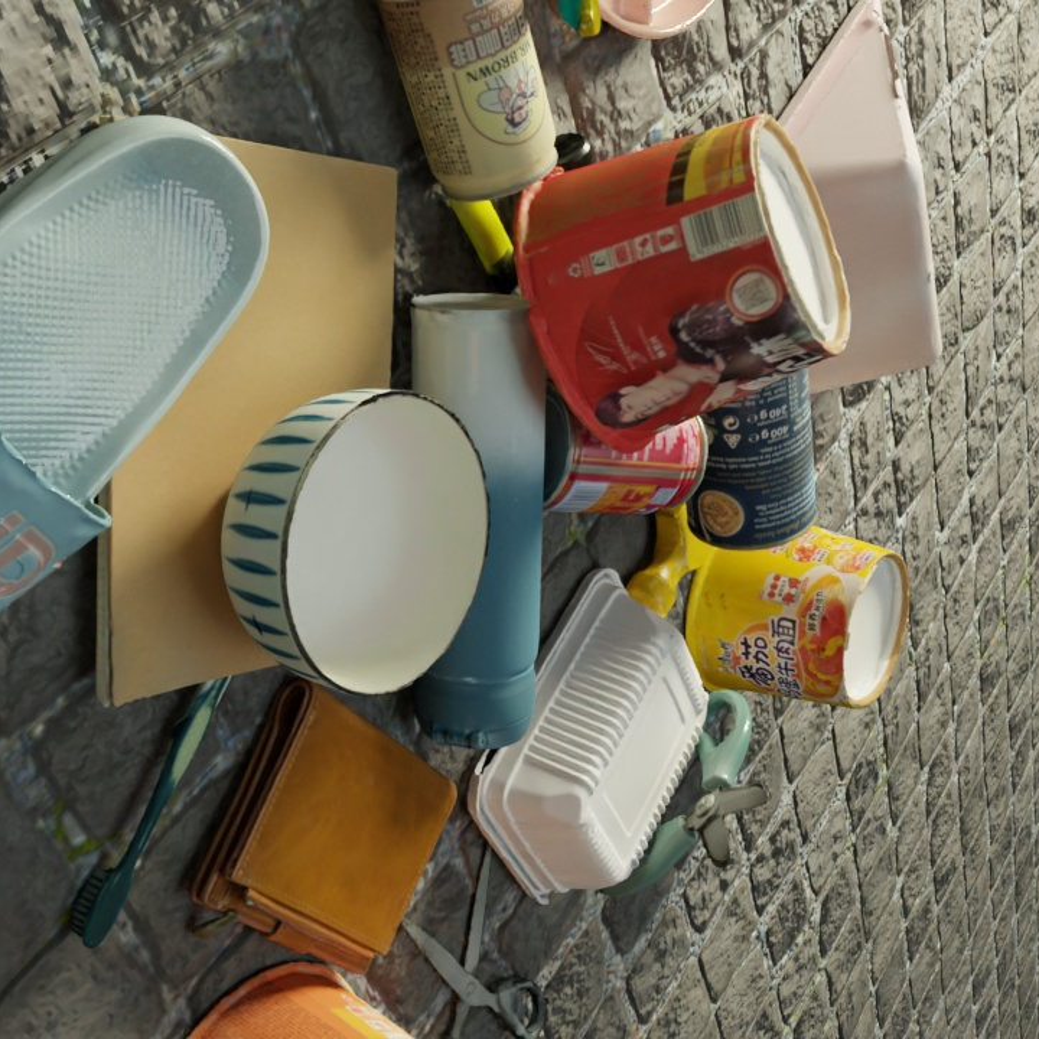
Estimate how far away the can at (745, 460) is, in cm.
74.8
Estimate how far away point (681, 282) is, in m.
0.538
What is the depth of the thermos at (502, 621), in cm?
63.0
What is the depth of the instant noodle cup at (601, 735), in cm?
77.0
